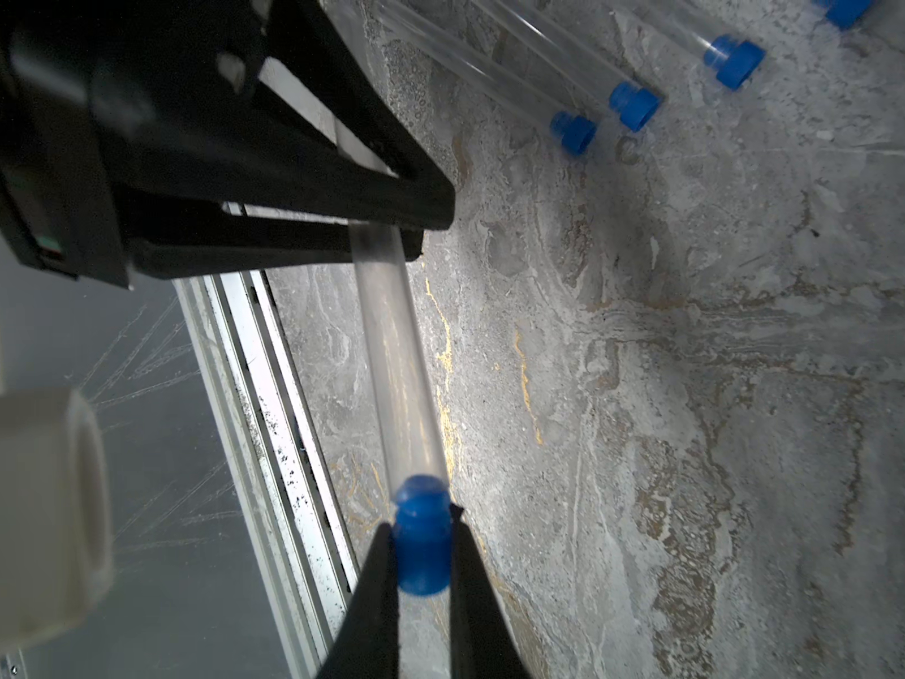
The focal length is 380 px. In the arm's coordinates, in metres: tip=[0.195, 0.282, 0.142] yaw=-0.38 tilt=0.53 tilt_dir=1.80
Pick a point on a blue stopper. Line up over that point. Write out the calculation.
Blue stopper: pixel (423, 550)
Going straight down, the gripper lands at: (436, 549)
Gap right in the image ≈ 0.001 m
Gap up in the image ≈ 0.007 m
Image right, in the arm's axes = (cos(yaw), sin(yaw)) = (cos(-0.38), sin(-0.38)) = (0.929, -0.371)
Image up, in the arm's axes = (-sin(yaw), cos(yaw)) = (0.371, 0.929)
Move = gap right × image right + gap up × image up = 0.001 × (0.929, -0.371) + 0.007 × (0.371, 0.929) = (0.004, 0.006) m
New position = tip + move = (0.195, 0.282) + (0.004, 0.006) = (0.199, 0.288) m
Distance to move = √(0.004² + 0.006²) = 0.007 m
Lined up before the move (within 0.02 m)? 0.007 < 0.02, so yes
